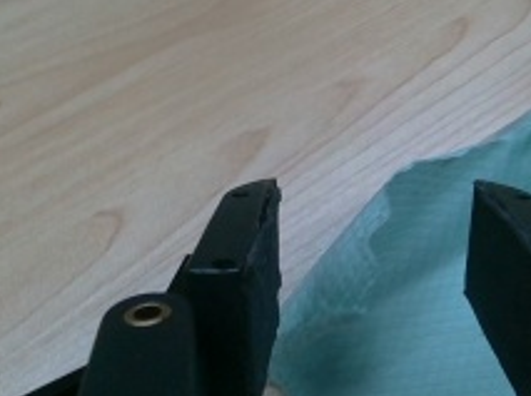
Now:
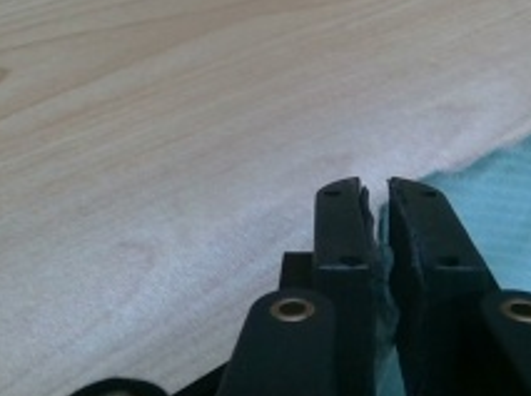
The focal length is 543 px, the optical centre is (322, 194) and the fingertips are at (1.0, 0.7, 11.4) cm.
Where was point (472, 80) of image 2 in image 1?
[360, 61]
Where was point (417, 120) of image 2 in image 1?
[318, 96]
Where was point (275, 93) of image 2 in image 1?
[207, 91]
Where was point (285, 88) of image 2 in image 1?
[214, 86]
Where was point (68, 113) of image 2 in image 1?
[49, 126]
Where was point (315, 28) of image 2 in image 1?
[235, 40]
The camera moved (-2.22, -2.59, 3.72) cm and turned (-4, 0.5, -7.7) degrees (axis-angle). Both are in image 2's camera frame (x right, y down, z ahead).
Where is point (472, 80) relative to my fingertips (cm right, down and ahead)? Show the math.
Match in image 1: (360, 61)
Lens distortion: small
Corrected for the turn = (360, 61) rotated by (4, -0.5, 7.7) degrees = (376, 26)
Shift in x = 376 - 472 = -96 px
Pixels from centre = 376 - 322 = 54 px
Depth = (focal length * move right - pixels from centre * move ahead) / shift = (543 * (-2.22) - 54 * 3.72) / (-96) = (-1205.46 - 200.88) / (-96) = -1406.34 / (-96) = 14.6 cm
Right of the camera = (x - centre x) * depth / focal length = (472 - 322) * 14.6 / 543 = 4.0 cm
Down from the camera = (y - centre y) * depth / focal length = (80 - 194) * 14.6 / 543 = -3.1 cm
From the fingertips = (right, down, depth) - fingertips = (4.0, -3.1, 14.6) - (1.0, 0.7, 11.4) = (3.0, -3.8, 3.2) cm
Is that point where the fingertips would close? no
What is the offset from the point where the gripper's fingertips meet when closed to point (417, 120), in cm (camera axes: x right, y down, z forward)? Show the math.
Match in image 1: (318, 96)
Lens distortion: small
Corrected for the turn = (318, 96) rotated by (4, -0.5, 7.7) degrees = (329, 56)
Shift in x = 329 - 417 = -88 px
Pixels from centre = 329 - 322 = 7 px
Depth = (focal length * move right - pixels from centre * move ahead) / shift = (543 * (-2.22) - 7 * 3.72) / (-88) = (-1205.46 - 26.04) / (-88) = -1231.5 / (-88) = 14.0 cm
Right of the camera = (x - centre x) * depth / focal length = (417 - 322) * 14.0 / 543 = 2.4 cm
Down from the camera = (y - centre y) * depth / focal length = (120 - 194) * 14.0 / 543 = -1.9 cm
From the fingertips = (right, down, depth) - fingertips = (2.4, -1.9, 14.0) - (1.0, 0.7, 11.4) = (1.4, -2.6, 2.6) cm
Is that point where the fingertips would close? no
